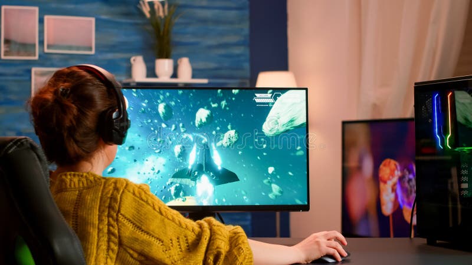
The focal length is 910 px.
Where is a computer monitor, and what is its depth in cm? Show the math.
Location: (217, 147)
Opposite edges: (127, 138), (307, 156)
Apparent span = sqrt((307 - 127)^2 + (156 - 138)^2) = 181 px
Physical span: about 54.4 cm
Depth = focal length * physical span / apparent span = 910 * 54.4 / 181 = 273.5 cm
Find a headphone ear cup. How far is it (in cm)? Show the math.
Location: (107, 126)
Opposite edges: (107, 143), (108, 109)
Apparent span = sqrt((108 - 107)^2 + (143 - 109)^2) = 34 px
Physical span: about 8.3 cm
Depth = focal length * physical span / apparent span = 910 * 8.3 / 34 = 222.1 cm
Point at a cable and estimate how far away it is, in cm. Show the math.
Location: (412, 218)
Opposite edges: (410, 238), (415, 196)
Apparent span = sqrt((415 - 410)^2 + (238 - 196)^2) = 42 px
Physical span: about 13.0 cm
Depth = focal length * physical span / apparent span = 910 * 13.0 / 42 = 281.7 cm
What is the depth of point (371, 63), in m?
4.118
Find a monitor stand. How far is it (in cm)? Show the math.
Location: (201, 215)
Opposite edges: (188, 216), (216, 214)
Apparent span = sqrt((216 - 188)^2 + (216 - 214)^2) = 28 px
Physical span: about 8.4 cm
Depth = focal length * physical span / apparent span = 910 * 8.4 / 28 = 273.0 cm
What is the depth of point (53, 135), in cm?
220.4
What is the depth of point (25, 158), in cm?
190.0
